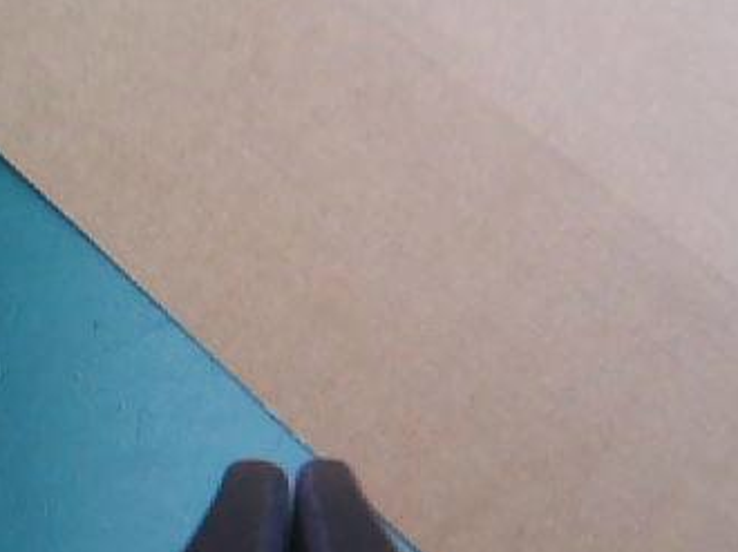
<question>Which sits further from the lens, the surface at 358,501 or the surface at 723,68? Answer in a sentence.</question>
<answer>The surface at 723,68 is further.</answer>
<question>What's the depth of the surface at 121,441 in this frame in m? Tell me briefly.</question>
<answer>About 0.278 m.</answer>
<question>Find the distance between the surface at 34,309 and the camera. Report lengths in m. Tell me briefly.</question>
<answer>About 0.289 m.</answer>
